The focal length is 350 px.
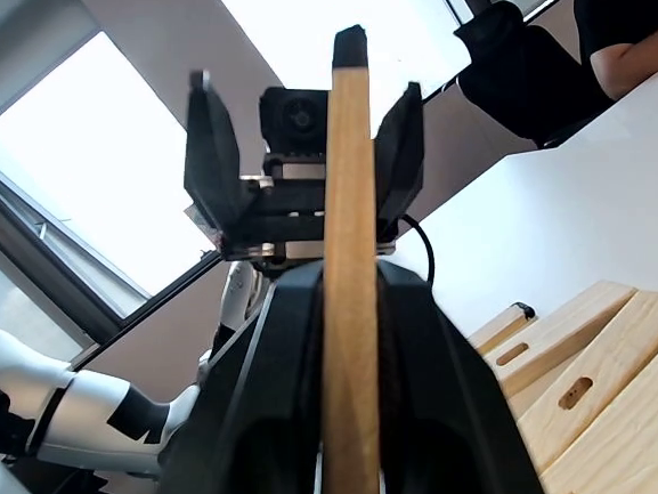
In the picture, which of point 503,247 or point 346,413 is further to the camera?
point 503,247

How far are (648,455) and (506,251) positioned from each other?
1.126 ft

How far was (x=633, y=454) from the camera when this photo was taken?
0.570 feet

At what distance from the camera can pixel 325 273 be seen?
81 mm

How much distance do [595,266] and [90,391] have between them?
511 mm

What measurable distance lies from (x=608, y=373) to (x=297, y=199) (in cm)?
23.8

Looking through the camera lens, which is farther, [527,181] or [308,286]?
[527,181]

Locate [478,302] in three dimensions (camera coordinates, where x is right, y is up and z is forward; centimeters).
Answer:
(18.8, -7.0, 42.6)

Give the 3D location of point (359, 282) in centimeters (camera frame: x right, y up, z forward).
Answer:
(0.7, -0.8, 7.8)

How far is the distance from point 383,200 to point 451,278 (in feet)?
1.423

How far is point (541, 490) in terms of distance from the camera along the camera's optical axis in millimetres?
44

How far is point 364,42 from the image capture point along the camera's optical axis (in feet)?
0.351

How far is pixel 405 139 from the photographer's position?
0.118 m

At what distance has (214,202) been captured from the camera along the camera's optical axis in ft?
0.431

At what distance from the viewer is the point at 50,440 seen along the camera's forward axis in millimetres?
305

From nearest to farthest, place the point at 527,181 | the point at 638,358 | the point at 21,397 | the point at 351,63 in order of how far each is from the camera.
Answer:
1. the point at 351,63
2. the point at 638,358
3. the point at 21,397
4. the point at 527,181

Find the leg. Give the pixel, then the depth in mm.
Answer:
(350, 256), 81 mm

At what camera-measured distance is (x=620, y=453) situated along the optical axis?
178mm
